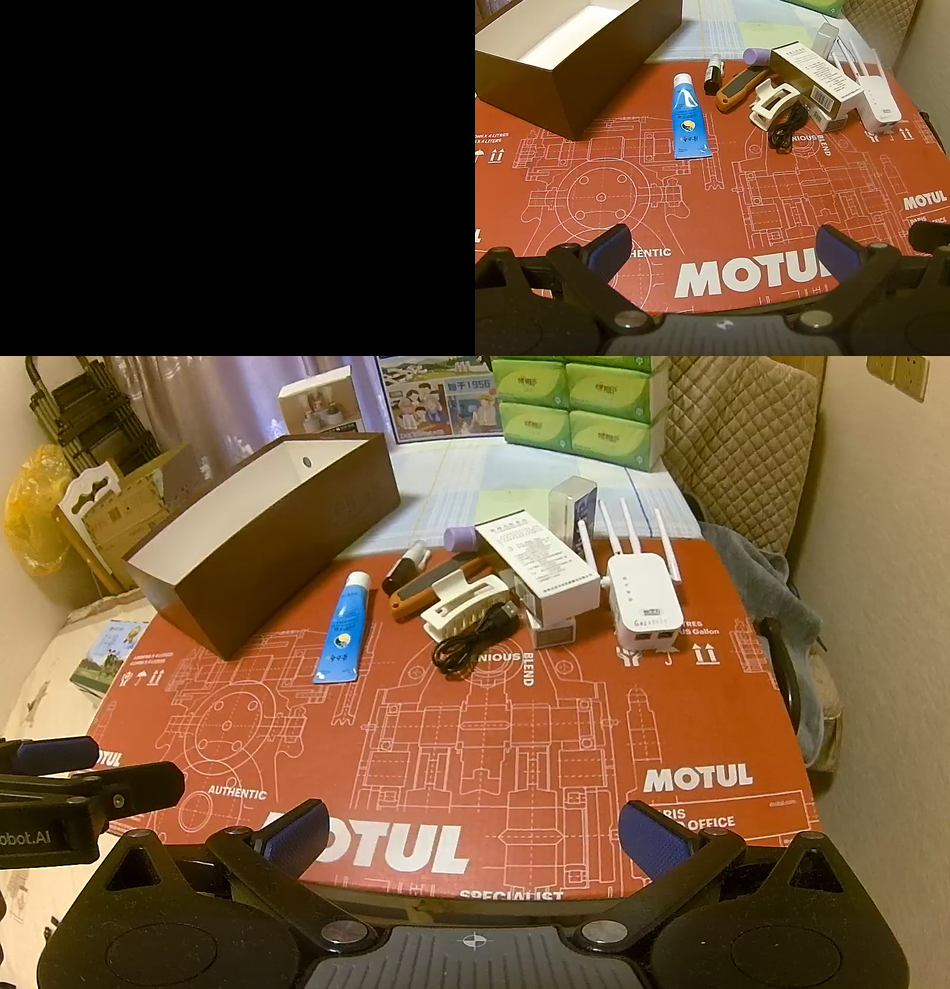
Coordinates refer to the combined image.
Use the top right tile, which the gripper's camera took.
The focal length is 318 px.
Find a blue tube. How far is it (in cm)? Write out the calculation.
Location: (688, 111)
Endpoints: (671, 118), (703, 114)
Size in the image = sqrt((703 - 671)^2 + (118 - 114)^2) = 32 px
Physical size ≈ 4.3 cm
Distance = focal length * physical size / size in the image = 318 * 4.3 / 32 = 42.7 cm
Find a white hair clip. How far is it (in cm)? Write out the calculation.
Location: (771, 100)
Endpoints: (756, 87), (781, 112)
Size in the image = sqrt((781 - 756)^2 + (112 - 87)^2) = 35 px
Physical size ≈ 5.0 cm
Distance = focal length * physical size / size in the image = 318 * 5.0 / 35 = 45.4 cm
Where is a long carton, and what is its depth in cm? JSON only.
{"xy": [811, 75], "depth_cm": 42.7}
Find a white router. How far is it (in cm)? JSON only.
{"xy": [877, 98], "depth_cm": 44.2}
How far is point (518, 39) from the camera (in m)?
0.46
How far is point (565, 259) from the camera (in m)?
0.08
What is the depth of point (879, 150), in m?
0.43
